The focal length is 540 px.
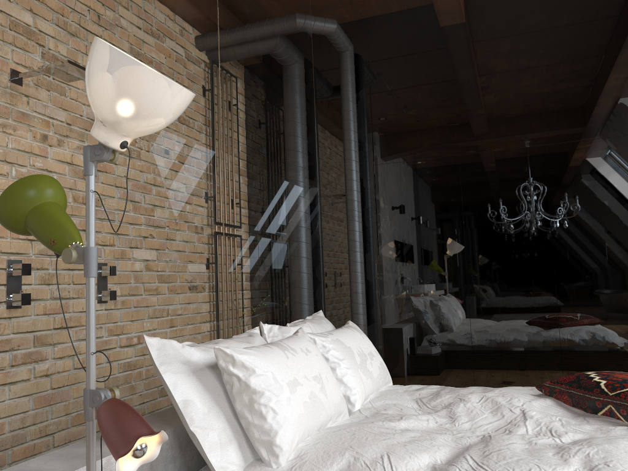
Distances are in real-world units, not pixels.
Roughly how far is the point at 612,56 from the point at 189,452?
4.18 metres

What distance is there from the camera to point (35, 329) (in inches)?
63.2

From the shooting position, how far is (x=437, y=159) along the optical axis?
4.63m

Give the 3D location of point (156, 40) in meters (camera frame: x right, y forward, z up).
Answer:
(-0.66, 2.27, 0.81)

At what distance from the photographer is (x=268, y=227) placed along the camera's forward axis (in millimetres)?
3177

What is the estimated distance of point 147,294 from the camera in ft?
6.88

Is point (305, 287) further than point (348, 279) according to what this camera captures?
No

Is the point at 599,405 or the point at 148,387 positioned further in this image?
the point at 599,405

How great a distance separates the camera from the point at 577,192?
4.24 m

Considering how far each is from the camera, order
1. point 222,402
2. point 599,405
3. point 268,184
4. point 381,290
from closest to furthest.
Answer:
1. point 222,402
2. point 599,405
3. point 268,184
4. point 381,290

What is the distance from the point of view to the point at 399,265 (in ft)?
15.4

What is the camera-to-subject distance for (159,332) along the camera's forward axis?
215cm

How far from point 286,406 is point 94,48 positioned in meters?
1.19

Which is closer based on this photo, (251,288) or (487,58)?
(251,288)

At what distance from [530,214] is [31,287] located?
3.77 metres

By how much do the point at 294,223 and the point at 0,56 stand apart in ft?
7.13

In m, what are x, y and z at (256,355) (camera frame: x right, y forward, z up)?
(-0.19, 1.82, -0.40)

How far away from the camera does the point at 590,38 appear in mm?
4280

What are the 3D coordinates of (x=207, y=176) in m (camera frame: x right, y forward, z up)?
(-0.50, 2.57, 0.28)

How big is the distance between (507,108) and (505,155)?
0.39 meters

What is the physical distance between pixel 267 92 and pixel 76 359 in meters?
2.05

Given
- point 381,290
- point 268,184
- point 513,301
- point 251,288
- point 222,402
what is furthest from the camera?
point 381,290

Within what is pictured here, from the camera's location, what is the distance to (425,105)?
4705mm
